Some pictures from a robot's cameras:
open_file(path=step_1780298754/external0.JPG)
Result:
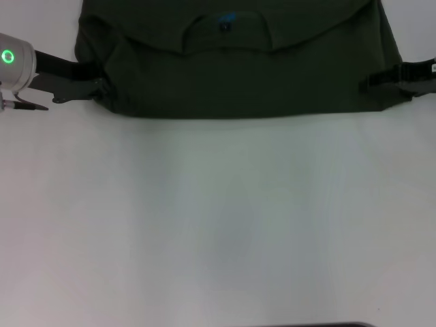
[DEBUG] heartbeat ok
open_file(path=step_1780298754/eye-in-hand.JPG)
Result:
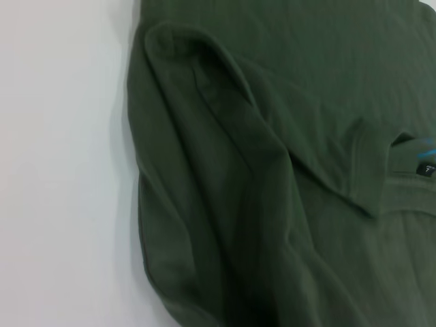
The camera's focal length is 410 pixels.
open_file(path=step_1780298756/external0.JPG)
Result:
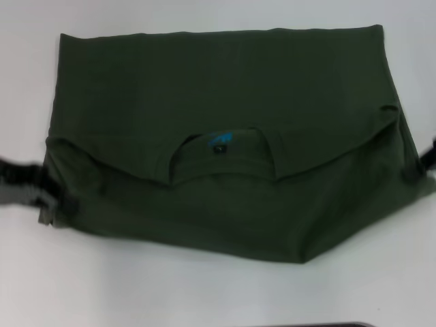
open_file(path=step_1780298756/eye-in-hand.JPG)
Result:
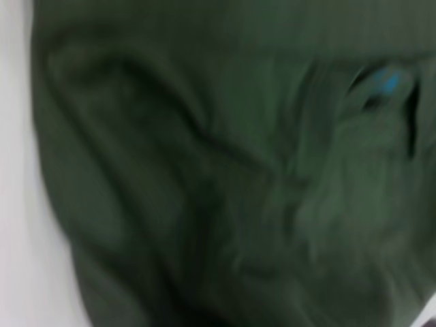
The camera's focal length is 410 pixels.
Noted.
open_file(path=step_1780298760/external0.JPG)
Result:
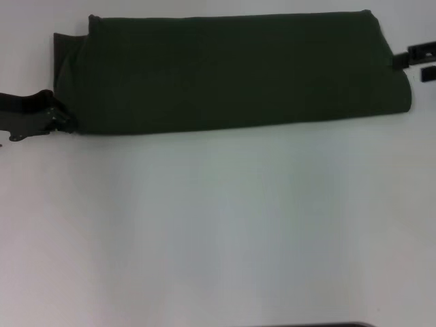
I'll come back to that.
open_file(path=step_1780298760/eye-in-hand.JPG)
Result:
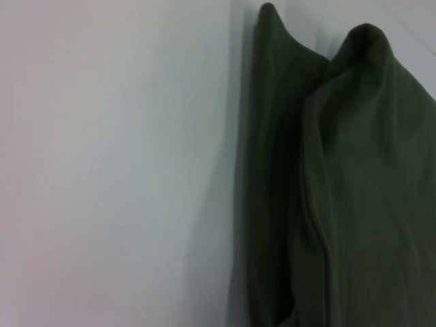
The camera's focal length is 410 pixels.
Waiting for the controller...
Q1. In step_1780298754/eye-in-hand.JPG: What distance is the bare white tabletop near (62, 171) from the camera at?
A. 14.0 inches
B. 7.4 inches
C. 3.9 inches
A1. B

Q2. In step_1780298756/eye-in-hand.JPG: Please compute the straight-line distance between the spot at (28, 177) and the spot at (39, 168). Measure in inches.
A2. 0.2 inches.

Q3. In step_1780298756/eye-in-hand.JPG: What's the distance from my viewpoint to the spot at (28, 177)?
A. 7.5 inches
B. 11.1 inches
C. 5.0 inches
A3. A

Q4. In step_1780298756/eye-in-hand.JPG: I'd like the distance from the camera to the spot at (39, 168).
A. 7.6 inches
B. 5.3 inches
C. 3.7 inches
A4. A

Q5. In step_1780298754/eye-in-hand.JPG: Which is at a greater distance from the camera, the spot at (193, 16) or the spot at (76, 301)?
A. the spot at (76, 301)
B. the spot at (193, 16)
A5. B

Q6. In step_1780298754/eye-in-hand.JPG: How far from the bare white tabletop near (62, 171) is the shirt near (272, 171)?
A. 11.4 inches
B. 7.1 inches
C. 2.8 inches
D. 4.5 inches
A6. D

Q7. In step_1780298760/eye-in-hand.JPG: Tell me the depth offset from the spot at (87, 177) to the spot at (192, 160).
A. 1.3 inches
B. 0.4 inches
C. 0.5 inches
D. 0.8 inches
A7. A

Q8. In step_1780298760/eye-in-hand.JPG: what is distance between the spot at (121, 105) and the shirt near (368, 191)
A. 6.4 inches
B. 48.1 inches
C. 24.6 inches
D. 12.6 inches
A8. A

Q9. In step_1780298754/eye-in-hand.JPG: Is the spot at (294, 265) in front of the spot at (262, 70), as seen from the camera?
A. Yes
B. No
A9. A

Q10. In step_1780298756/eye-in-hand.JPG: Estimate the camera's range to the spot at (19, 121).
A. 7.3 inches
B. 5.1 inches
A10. A

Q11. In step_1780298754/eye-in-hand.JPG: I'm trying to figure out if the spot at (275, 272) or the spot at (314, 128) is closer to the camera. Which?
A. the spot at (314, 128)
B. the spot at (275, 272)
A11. B

